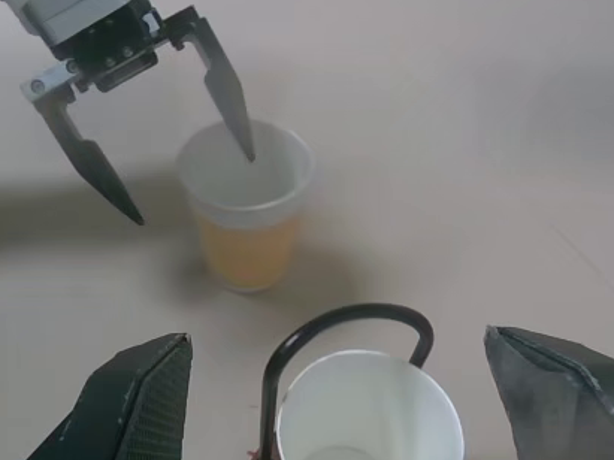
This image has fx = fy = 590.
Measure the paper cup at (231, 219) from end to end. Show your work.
Real size ~ 9.8 cm
Endpoints: (216, 275), (258, 121)
Size in the image = sqrt((258 - 216)**2 + (275 - 121)**2) = 160 px
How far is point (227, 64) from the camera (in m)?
0.295
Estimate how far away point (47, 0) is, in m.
0.219
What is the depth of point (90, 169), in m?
0.297
